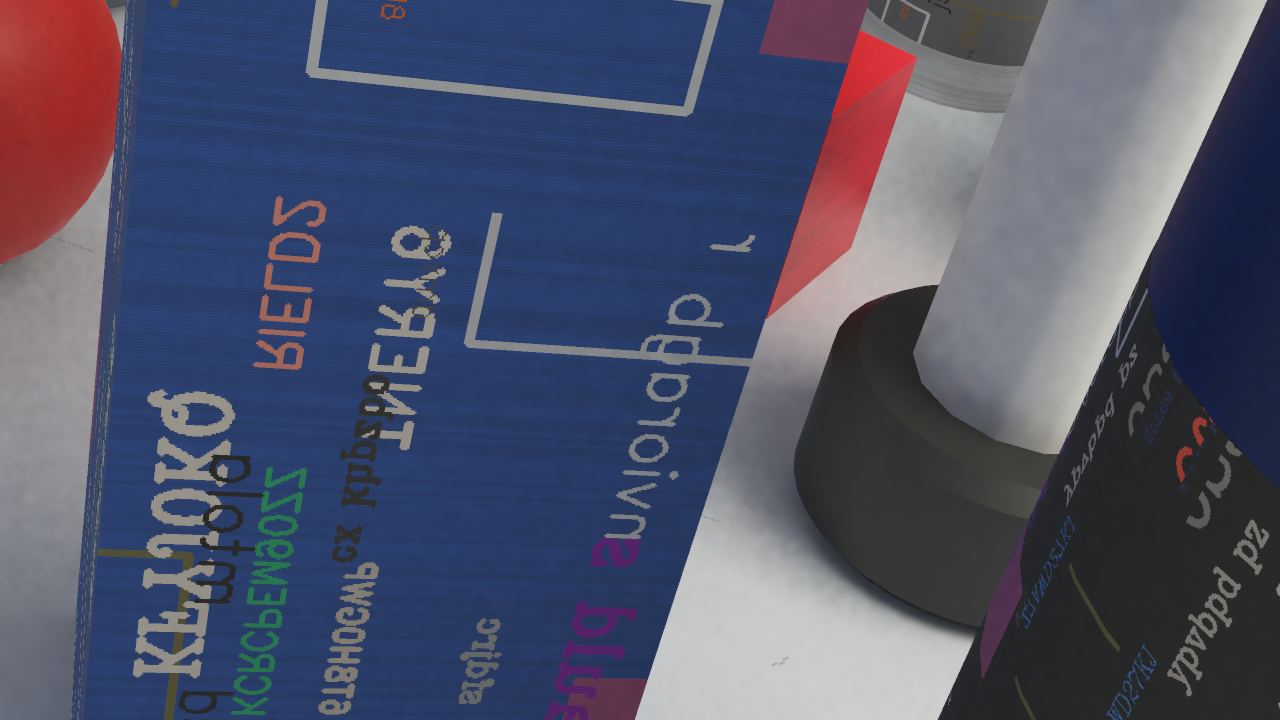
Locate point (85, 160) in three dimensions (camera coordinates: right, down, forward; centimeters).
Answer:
(-10.3, -3.7, 36.3)

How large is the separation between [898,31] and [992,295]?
0.207 metres

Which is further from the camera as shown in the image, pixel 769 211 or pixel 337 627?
pixel 337 627

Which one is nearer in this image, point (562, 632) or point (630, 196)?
point (630, 196)

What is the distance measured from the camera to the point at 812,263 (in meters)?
0.446

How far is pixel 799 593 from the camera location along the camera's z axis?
0.364 metres

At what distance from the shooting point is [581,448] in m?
0.221

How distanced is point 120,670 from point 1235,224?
137mm

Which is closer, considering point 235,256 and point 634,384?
point 235,256

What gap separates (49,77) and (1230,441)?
0.249 m

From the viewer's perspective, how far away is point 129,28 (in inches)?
9.09

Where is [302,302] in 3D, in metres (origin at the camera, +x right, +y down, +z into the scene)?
(-0.035, -0.006, 0.201)

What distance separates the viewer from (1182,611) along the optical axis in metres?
0.168

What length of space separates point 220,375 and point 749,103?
2.44 inches

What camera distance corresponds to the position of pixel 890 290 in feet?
1.501

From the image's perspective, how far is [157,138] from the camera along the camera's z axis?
0.186 meters

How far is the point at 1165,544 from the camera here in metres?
0.169

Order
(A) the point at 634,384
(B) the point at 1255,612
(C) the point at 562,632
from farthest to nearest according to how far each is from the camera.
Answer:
(C) the point at 562,632 > (A) the point at 634,384 > (B) the point at 1255,612

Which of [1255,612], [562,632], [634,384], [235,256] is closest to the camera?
[1255,612]

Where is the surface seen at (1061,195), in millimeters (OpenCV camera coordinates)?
(71, -28, 330)

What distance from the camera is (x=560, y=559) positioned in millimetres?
231

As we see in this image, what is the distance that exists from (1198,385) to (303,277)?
8.9 centimetres

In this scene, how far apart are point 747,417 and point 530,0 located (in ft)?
0.745
